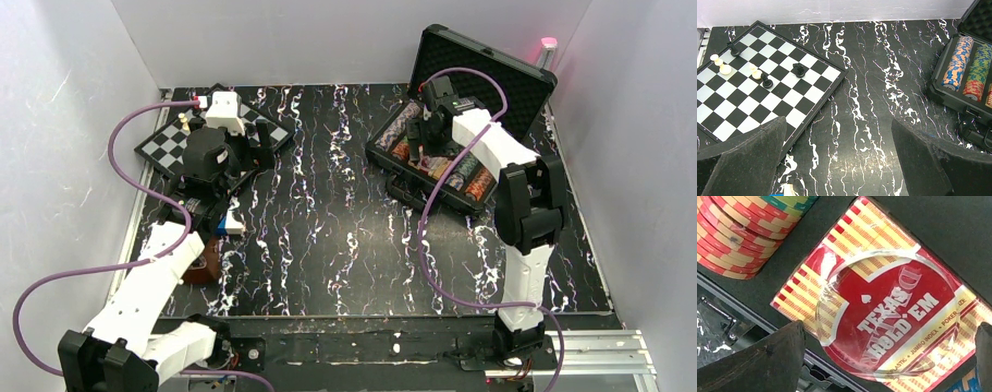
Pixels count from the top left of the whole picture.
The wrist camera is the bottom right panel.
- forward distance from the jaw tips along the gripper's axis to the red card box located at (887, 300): 9 mm
